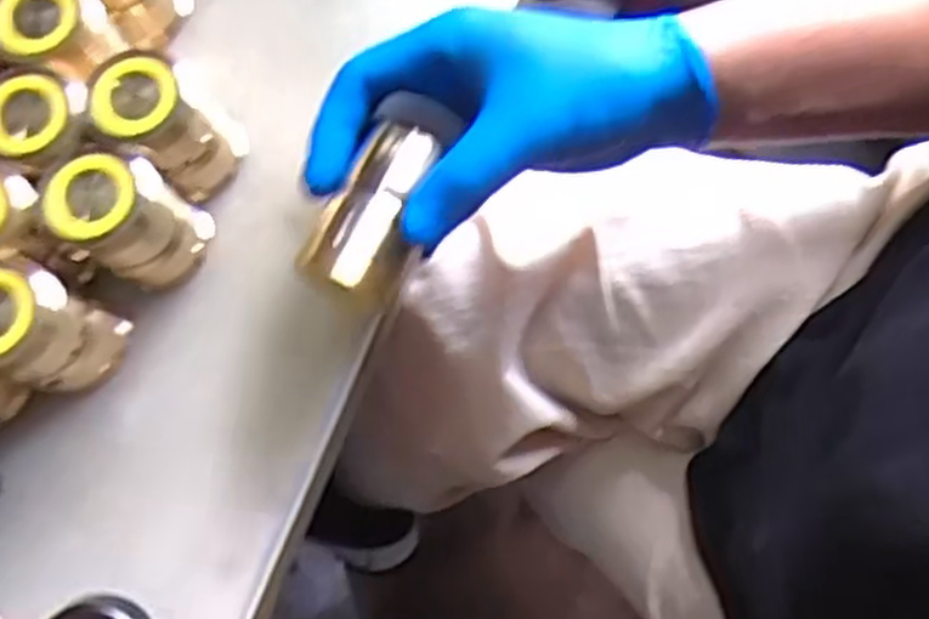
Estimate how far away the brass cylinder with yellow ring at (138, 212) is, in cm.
36.7
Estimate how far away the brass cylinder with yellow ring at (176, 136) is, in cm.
38.3
